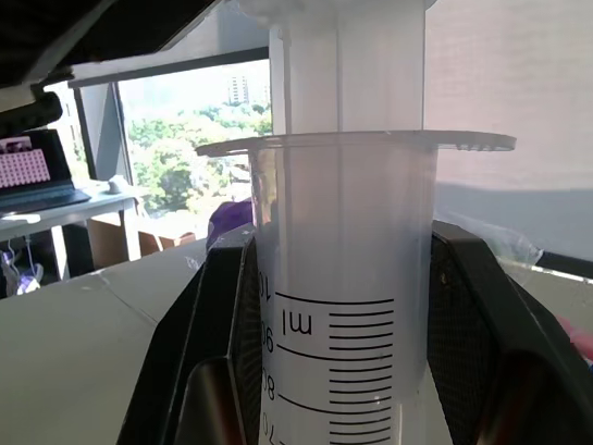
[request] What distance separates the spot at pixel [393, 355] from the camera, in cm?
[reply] 8.2 cm
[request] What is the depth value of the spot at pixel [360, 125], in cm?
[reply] 7.9 cm
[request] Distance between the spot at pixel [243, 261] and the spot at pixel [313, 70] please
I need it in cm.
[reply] 3.8 cm
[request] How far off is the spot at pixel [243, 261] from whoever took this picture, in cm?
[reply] 8.1 cm
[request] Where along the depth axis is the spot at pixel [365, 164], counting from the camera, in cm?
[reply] 7.5 cm
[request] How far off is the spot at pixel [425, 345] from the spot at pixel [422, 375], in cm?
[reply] 0.7 cm
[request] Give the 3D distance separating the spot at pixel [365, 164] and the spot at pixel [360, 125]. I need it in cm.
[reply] 0.9 cm
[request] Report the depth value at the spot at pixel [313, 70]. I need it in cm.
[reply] 7.9 cm
